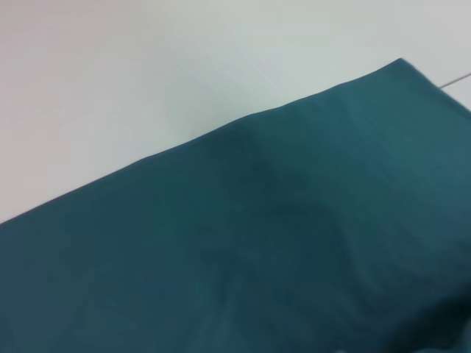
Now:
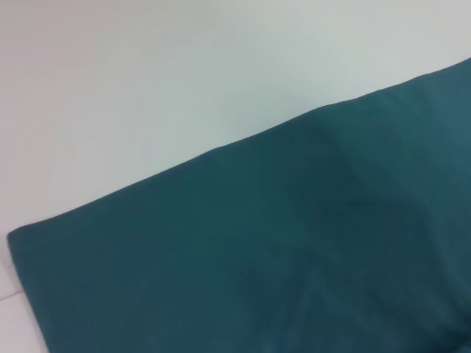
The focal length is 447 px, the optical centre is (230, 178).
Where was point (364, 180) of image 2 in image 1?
[287, 185]
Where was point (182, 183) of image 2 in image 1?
[115, 192]
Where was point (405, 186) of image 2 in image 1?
[322, 190]
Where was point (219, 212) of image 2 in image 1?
[152, 220]
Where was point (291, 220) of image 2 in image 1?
[220, 225]
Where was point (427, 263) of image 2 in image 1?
[340, 261]
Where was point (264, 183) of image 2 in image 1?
[195, 190]
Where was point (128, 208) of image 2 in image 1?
[61, 219]
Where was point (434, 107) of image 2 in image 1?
[350, 114]
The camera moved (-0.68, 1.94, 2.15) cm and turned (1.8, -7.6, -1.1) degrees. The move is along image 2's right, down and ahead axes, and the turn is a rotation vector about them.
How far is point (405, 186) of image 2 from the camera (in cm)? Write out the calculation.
Match in image 1: (322, 190)
Lens distortion: small
Without the rotation = (322, 190) rotated by (-1.8, 7.6, 1.1) degrees = (386, 207)
Shift in y = 207 - 186 = 21 px
Pixels from centre = 207 - 178 = 29 px
Depth = (focal length * move down - pixels from centre * move ahead) / shift = (447 * 1.94 - 29 * 2.15) / 21 = (867.18 - 62.35) / 21 = 804.83 / 21 = 38.3 cm
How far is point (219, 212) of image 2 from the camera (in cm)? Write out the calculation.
Match in image 1: (152, 220)
Lens distortion: small
Without the rotation = (152, 220) rotated by (-1.8, 7.6, 1.1) degrees = (211, 233)
Shift in y = 233 - 212 = 21 px
Pixels from centre = 233 - 178 = 55 px
Depth = (focal length * move down - pixels from centre * move ahead) / shift = (447 * 1.94 - 55 * 2.15) / 21 = (867.18 - 118.25) / 21 = 748.93 / 21 = 35.7 cm
